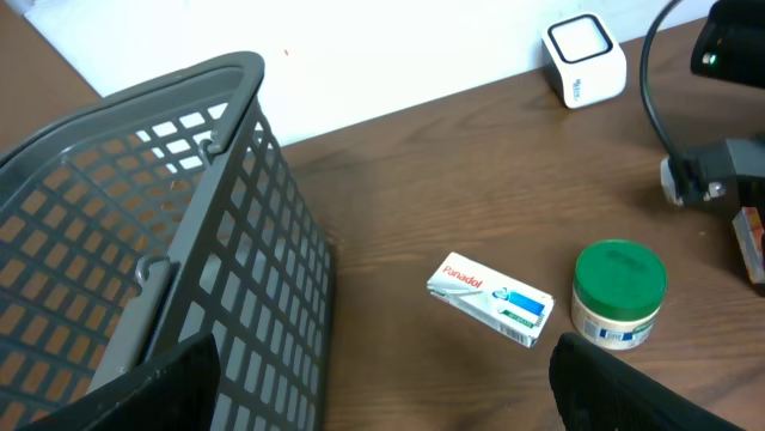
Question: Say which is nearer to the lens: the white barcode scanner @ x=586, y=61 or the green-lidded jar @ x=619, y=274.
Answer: The green-lidded jar.

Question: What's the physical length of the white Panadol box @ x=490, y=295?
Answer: Approx. 120 mm.

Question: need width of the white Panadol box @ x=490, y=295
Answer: Approx. 52 mm.

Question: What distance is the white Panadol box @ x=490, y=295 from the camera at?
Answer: Approx. 392 mm.

